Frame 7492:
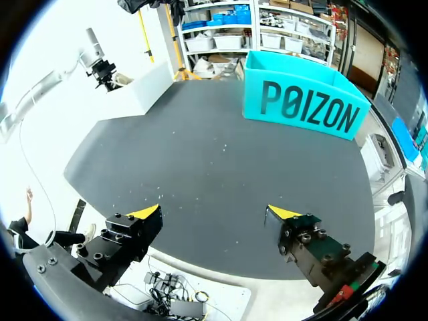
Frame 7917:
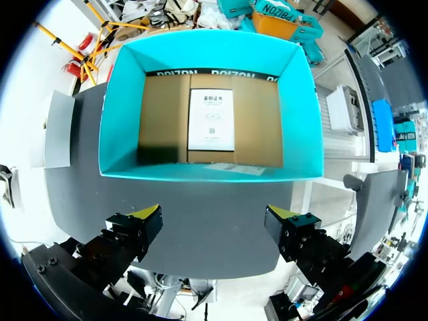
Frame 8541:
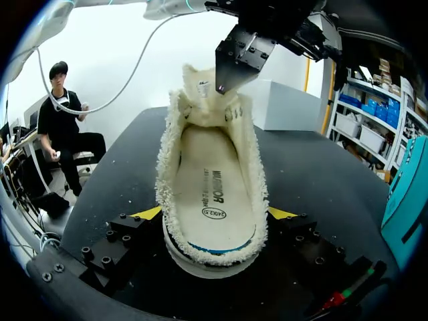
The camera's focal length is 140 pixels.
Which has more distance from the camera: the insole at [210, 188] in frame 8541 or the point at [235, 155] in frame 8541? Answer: That would be the point at [235, 155] in frame 8541.
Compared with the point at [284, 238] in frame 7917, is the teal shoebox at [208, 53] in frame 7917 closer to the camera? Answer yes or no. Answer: No.
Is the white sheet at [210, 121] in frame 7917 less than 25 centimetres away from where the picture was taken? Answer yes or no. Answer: No.
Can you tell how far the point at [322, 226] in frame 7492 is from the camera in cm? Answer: It's roughly 19.6 centimetres from the lens.
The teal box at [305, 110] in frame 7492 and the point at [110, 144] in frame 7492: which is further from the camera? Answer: The more distant is the point at [110, 144] in frame 7492.
